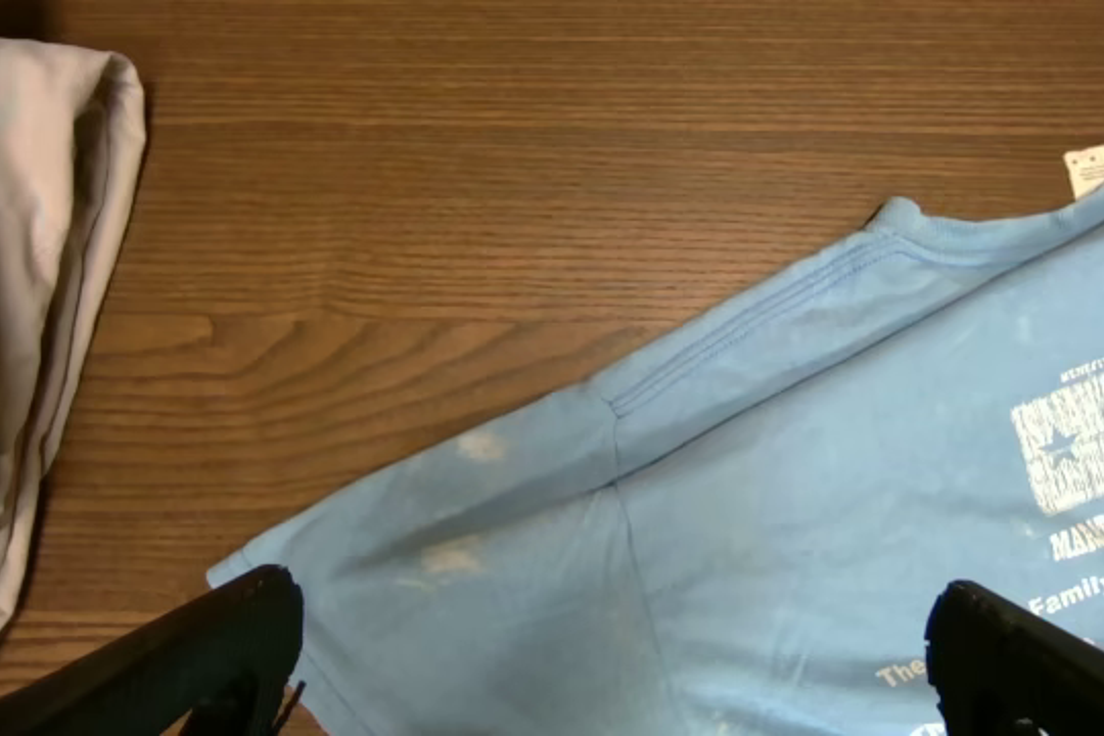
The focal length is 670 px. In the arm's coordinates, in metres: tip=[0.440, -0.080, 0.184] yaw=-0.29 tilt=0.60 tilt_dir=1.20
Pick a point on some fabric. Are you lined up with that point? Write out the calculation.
Fabric: pixel (970, 405)
Where the gripper would land if it went straight down: (593, 510)
Gap right in the image ≈ 0.167 m
Gap up in the image ≈ 0.047 m
Image right, in the arm's axes = (cos(yaw), sin(yaw)) = (cos(-0.29), sin(-0.29)) = (0.958, -0.286)
Image up, in the arm's axes = (-sin(yaw), cos(yaw)) = (0.286, 0.958)
Move = gap right · image right + gap up · image up = 0.167 · (0.958, -0.286) + 0.047 · (0.286, 0.958) = (0.173, -0.003) m
New position = tip + move = (0.440, -0.080) + (0.173, -0.003) = (0.613, -0.083) m
Distance to move = √(0.173² + (-0.003)²) = 0.173 m
Lined up (within 0.02 m)? 0.173 ≥ 0.02, so no
